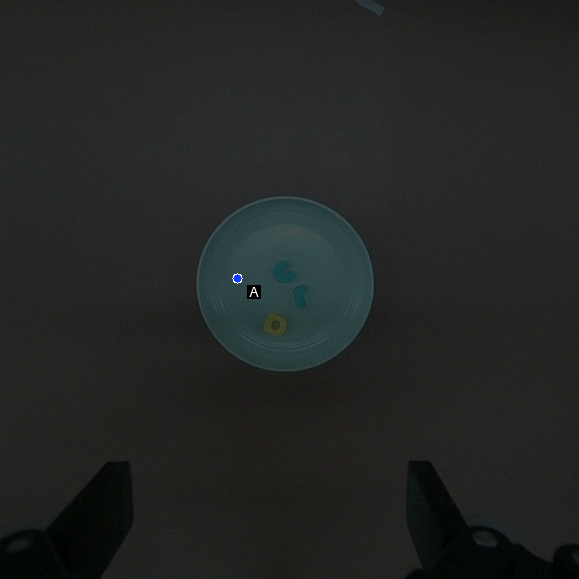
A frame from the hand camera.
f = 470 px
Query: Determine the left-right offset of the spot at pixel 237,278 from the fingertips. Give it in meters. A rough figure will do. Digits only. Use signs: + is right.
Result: -0.06
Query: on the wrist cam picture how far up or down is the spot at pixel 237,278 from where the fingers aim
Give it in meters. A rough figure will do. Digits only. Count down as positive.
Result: -0.05
